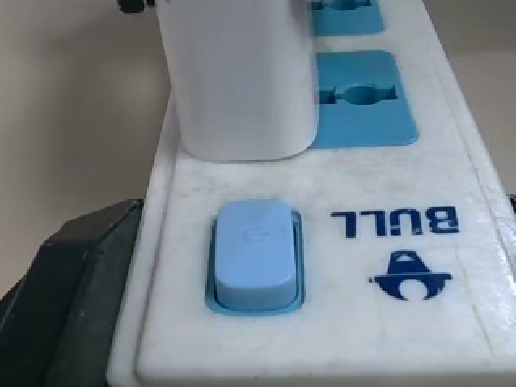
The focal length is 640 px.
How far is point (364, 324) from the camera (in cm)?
7.9
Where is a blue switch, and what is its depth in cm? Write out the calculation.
Pixel: (254, 253)
Edge pixels: (211, 257), (301, 257)
Size in pixels = 301 − 211 = 90 px
True size ≈ 1.2 cm
Depth = focal length × true size / size in pixels = 640 × 1.2 / 90 = 8.5 cm
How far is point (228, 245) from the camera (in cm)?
8.5
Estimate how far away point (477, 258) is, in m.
0.086
